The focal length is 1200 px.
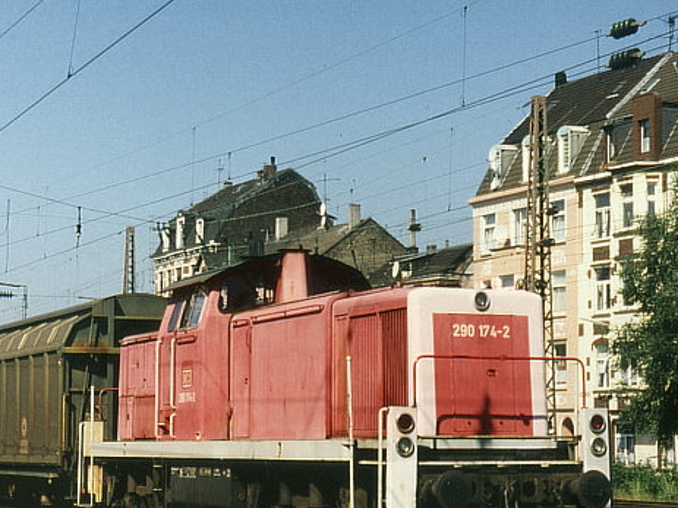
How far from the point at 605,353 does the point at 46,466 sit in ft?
106

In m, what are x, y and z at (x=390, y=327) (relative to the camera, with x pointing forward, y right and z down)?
(13.55, 0.58, 0.83)

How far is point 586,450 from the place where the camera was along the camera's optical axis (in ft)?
43.4

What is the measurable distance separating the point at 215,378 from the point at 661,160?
3443 cm

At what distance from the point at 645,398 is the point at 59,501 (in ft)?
58.3

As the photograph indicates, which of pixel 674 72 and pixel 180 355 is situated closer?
pixel 180 355

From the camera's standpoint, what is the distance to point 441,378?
13.3 metres

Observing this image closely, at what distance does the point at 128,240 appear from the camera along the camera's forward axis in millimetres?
47317

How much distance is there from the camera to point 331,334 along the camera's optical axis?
14.3 meters

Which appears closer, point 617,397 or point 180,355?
point 180,355

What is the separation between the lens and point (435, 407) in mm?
13211

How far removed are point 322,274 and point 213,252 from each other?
6296cm

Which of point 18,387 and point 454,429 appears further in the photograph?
point 18,387

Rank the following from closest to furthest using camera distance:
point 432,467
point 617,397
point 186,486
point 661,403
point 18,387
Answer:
1. point 432,467
2. point 186,486
3. point 18,387
4. point 661,403
5. point 617,397

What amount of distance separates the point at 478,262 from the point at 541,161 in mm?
27443

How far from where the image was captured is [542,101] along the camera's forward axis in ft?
93.1

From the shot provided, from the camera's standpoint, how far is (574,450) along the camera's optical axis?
1377cm

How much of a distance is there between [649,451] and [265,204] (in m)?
38.9

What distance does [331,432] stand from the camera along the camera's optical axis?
14099 millimetres

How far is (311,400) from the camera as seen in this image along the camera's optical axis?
1437 centimetres

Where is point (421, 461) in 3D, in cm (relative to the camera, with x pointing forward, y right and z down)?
(1242, 85, 217)

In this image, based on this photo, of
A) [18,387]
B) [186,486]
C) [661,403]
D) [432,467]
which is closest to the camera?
[432,467]

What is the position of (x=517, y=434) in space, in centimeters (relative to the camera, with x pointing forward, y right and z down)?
(1385, 207, 209)
